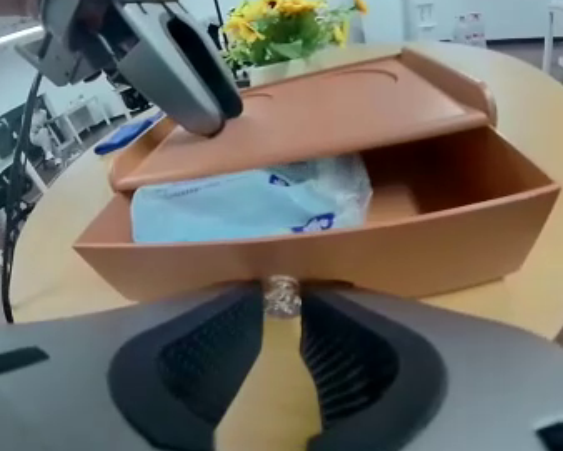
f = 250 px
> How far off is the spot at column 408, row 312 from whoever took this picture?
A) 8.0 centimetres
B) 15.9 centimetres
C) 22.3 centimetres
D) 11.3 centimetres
A)
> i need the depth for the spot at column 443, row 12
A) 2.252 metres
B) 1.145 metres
A)
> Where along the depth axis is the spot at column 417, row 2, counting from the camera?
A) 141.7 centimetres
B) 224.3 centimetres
B)
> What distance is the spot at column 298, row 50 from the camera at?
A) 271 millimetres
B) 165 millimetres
A)
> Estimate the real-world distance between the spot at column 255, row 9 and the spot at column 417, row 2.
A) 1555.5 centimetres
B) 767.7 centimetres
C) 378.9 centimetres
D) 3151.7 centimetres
C)
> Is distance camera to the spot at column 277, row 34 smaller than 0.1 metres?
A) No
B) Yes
A)
